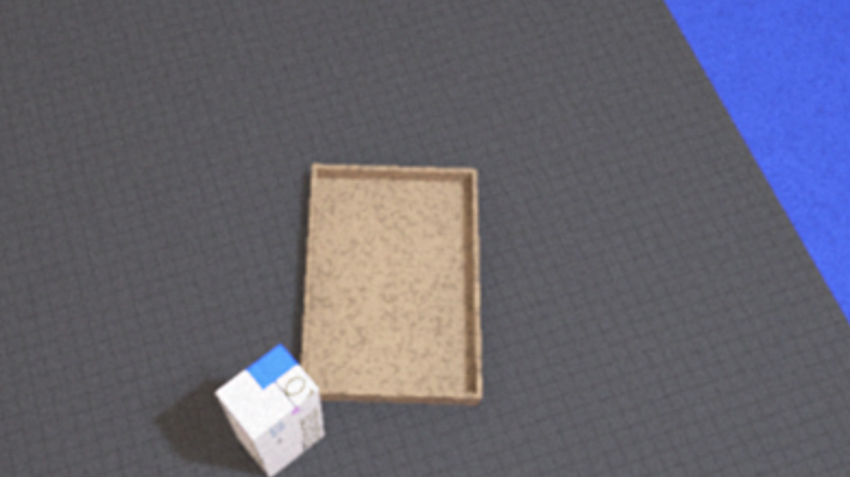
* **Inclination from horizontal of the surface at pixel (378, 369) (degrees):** 0
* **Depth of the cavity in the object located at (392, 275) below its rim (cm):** 1.5
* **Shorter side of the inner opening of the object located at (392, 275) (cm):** 12.1
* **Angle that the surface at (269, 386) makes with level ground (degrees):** 0
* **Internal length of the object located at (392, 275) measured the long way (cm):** 17.9
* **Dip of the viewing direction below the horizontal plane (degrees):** 63
